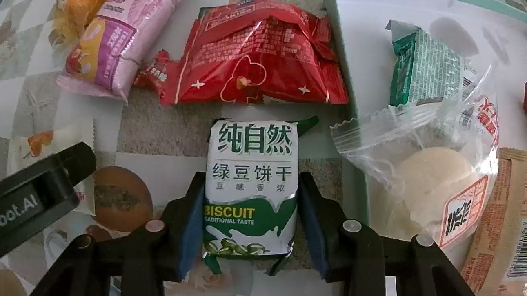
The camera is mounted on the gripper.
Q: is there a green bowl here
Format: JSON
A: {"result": false}
Q: How far away does the green-and-white biscuit pack sit from the point where this was shot? Give it in cm. Format: JSON
A: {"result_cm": 10.3}
